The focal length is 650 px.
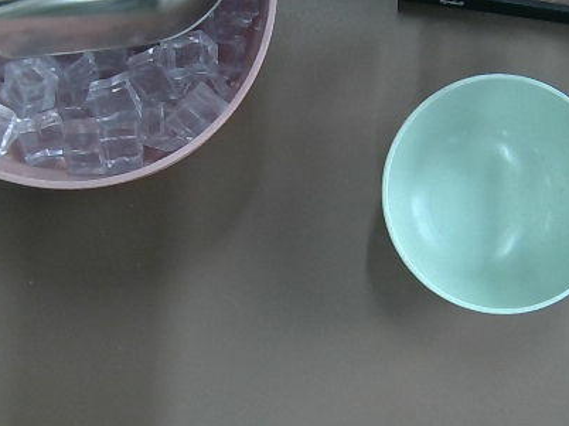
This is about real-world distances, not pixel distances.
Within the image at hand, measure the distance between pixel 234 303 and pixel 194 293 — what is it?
25 millimetres

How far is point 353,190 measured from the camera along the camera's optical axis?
16.32 inches

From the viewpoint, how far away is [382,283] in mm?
408

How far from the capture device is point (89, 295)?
399 mm

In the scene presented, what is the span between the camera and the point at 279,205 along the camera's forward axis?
0.411 metres

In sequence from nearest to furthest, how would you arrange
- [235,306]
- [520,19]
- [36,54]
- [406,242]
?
[36,54] → [406,242] → [235,306] → [520,19]

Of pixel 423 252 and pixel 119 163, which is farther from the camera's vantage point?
pixel 423 252

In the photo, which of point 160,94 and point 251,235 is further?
point 251,235

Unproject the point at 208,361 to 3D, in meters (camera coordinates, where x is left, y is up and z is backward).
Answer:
(0.046, -0.091, -0.397)

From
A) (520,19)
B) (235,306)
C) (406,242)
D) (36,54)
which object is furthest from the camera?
(520,19)

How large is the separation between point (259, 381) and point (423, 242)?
0.434ft

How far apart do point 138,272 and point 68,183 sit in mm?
102

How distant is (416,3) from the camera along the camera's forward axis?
0.431m

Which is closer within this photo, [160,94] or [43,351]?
[160,94]

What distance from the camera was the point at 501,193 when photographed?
410 mm

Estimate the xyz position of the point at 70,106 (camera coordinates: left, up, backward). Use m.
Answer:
(0.113, 0.056, -0.355)

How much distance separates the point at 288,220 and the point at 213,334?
85mm

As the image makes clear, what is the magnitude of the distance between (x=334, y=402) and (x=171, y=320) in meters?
0.112

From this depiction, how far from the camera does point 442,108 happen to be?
37.5 cm

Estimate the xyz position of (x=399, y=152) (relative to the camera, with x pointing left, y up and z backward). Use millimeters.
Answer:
(-65, 34, -370)

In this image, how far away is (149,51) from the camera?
1.143ft

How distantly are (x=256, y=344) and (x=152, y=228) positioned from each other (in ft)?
0.316

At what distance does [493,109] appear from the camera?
388 millimetres
